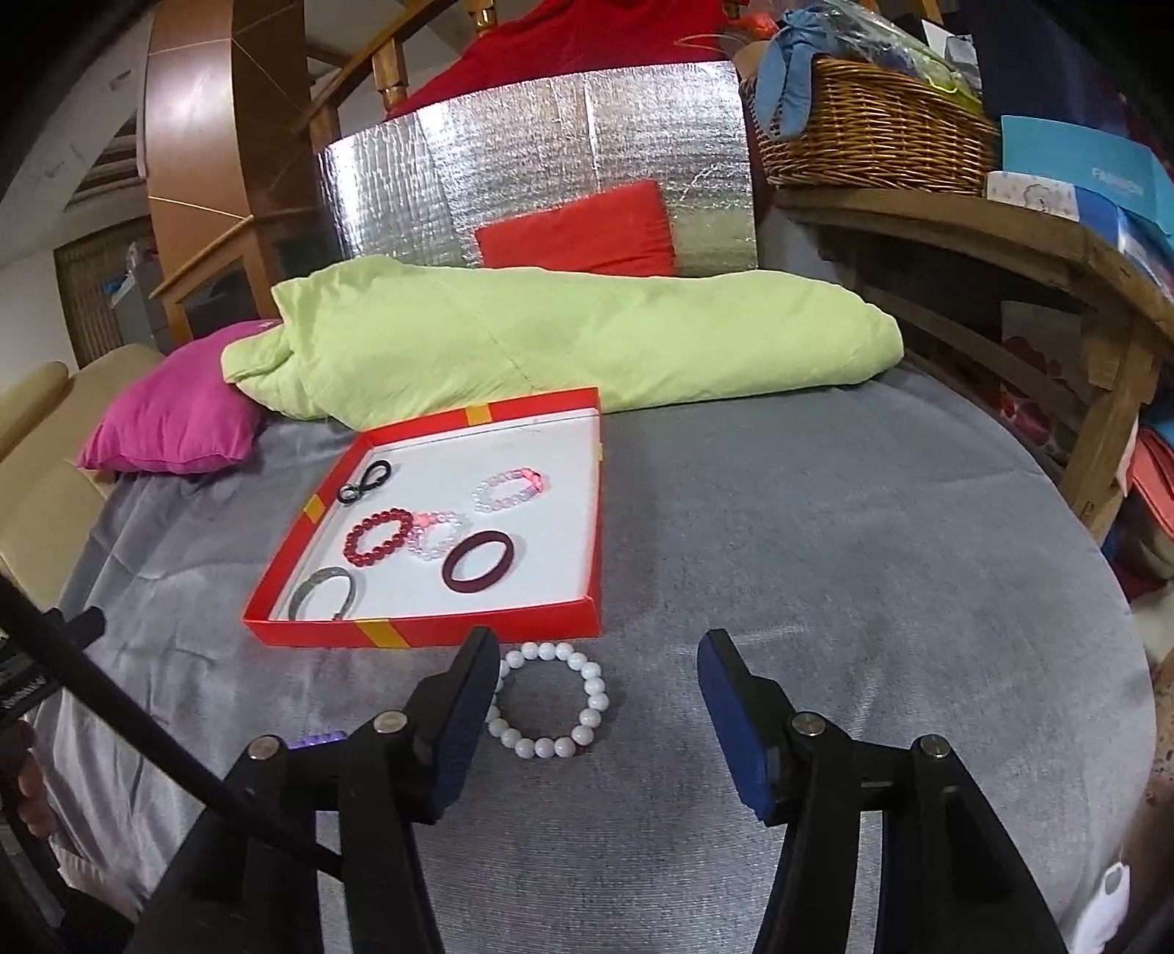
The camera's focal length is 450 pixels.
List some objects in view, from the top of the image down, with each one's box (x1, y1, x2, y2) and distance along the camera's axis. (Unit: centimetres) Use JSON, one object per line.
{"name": "red cushion", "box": [475, 180, 676, 277], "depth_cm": 78.2}
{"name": "light green blanket", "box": [222, 256, 903, 430], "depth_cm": 43.4}
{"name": "red shallow box", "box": [244, 389, 602, 648], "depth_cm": 41.4}
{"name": "black hair tie", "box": [336, 459, 393, 506], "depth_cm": 42.2}
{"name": "pink clear bead bracelet", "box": [473, 467, 548, 513], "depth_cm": 34.5}
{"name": "dark red bangle", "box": [343, 508, 413, 567], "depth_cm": 33.6}
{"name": "pink clear bead bracelet", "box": [405, 511, 472, 561], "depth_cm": 32.2}
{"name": "white bead bracelet", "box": [485, 642, 610, 759], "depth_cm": 19.3}

